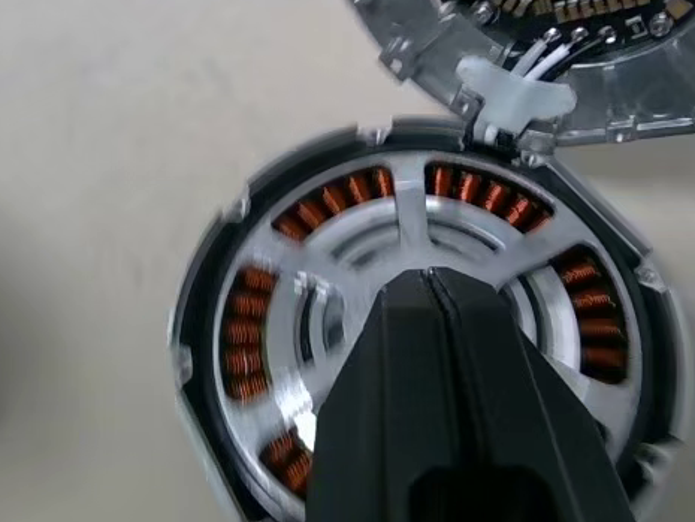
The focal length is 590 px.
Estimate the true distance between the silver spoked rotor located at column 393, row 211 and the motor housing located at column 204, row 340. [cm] About 4.7 centimeters.
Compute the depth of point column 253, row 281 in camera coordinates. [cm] About 12.1 centimeters.
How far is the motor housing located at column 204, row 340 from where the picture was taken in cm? About 11.4 centimeters.
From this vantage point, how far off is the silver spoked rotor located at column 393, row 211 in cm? About 12.6 centimeters.
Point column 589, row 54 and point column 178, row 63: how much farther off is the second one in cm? About 7.4 centimeters.
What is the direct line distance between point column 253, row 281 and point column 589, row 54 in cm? About 7.9 centimeters.
